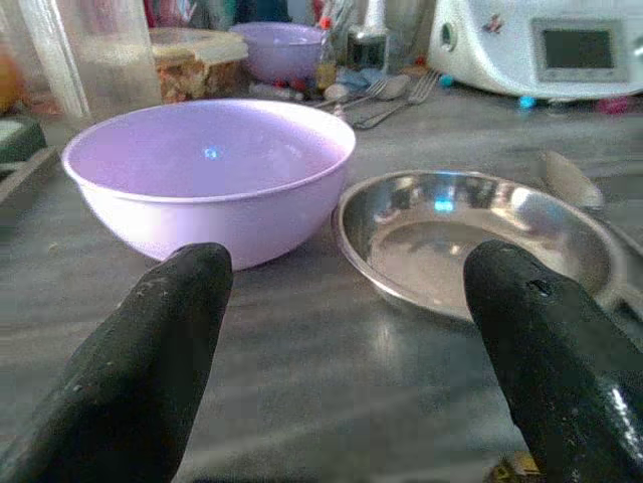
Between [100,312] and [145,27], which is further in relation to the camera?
[145,27]

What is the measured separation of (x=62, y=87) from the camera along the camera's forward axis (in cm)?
32.3

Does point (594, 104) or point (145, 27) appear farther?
point (594, 104)

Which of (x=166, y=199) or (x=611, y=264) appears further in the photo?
(x=611, y=264)

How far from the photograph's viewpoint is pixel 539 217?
0.239 m

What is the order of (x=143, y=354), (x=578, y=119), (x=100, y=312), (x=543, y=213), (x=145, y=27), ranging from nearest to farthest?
(x=143, y=354)
(x=100, y=312)
(x=543, y=213)
(x=145, y=27)
(x=578, y=119)

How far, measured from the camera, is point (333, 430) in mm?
145

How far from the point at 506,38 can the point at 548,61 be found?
2.27 inches

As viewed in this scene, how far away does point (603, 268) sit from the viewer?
192 mm

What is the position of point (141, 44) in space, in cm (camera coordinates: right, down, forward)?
(-15.7, -16.4, 34.1)

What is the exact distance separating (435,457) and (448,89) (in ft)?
1.770

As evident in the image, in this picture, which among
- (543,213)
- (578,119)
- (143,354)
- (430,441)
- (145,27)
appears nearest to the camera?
(143,354)

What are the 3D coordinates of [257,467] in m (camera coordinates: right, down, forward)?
(-0.023, 0.075, 0.134)

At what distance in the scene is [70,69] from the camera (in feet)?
1.026

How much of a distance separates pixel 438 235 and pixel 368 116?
0.253m

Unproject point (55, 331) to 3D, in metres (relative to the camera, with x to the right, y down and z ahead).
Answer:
(-0.120, 0.041, 0.179)

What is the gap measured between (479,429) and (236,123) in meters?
0.218

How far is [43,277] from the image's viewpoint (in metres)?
0.209

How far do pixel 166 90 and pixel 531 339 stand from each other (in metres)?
0.452

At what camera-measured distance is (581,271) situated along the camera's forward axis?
20.4 cm

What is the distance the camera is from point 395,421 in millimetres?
149

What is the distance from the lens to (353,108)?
1.575 feet

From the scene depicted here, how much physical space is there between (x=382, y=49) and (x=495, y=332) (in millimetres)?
609
